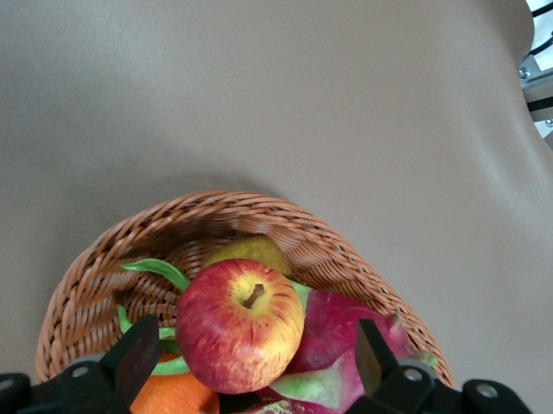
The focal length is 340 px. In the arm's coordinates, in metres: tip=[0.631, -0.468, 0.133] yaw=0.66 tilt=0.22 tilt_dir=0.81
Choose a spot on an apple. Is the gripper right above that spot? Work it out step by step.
Apple: pixel (240, 318)
Going straight down, the gripper lands at: (258, 336)
Offset right in the picture ≈ -0.009 m
Offset up in the picture ≈ 0.008 m
Picture right, in the arm's axes = (cos(yaw), sin(yaw)) = (cos(0.66), sin(0.66)) = (0.790, 0.613)
Picture up, in the arm's axes = (-sin(yaw), cos(yaw)) = (-0.613, 0.790)
Move = offset right * picture right + offset up * picture up = -0.009 * (0.790, 0.613) + 0.008 * (-0.613, 0.790) = (-0.012, 0.001) m
New position = tip + move = (0.631, -0.468) + (-0.012, 0.001) = (0.619, -0.467) m
Length of the move = sqrt((-0.012)^2 + 0.001^2) = 0.012 m
Lined up (within 0.02 m)? 0.012 < 0.02, so yes
